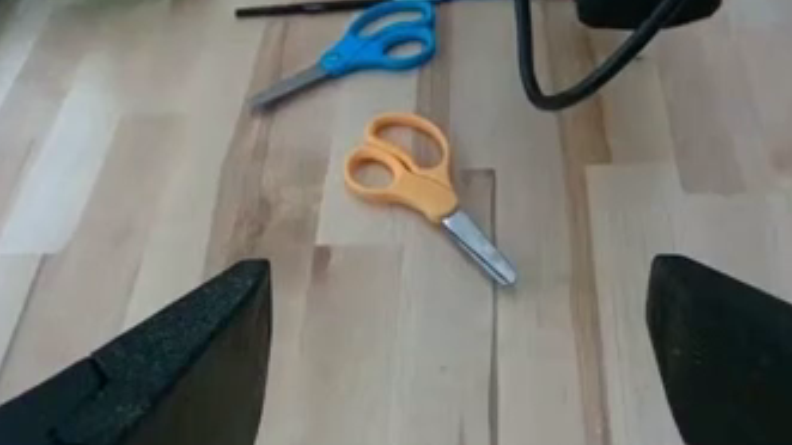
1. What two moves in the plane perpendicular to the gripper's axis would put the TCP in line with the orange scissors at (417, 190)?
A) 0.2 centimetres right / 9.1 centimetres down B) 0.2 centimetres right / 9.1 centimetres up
A
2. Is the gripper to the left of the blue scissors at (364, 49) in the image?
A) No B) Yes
A
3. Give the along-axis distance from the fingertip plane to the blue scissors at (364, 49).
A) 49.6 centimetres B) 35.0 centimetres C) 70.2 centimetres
B
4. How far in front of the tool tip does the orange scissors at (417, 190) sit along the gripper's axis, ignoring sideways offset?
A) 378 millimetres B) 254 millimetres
B
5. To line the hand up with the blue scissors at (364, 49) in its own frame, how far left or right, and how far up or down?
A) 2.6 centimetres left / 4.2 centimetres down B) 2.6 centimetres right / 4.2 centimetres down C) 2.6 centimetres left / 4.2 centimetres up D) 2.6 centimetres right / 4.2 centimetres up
A
